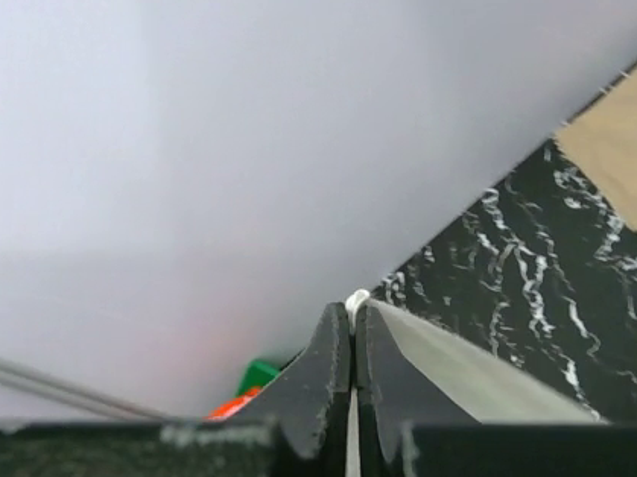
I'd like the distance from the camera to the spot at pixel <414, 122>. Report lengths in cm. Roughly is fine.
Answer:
Around 82 centimeters
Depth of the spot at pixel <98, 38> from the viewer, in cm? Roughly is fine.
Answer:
Around 71 centimeters
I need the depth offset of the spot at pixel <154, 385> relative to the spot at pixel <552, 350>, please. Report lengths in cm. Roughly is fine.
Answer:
Around 45 centimeters
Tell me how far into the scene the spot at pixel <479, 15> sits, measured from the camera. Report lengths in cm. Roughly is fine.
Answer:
Around 73 centimeters
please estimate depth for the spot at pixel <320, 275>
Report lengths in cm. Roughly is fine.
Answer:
Around 99 centimeters
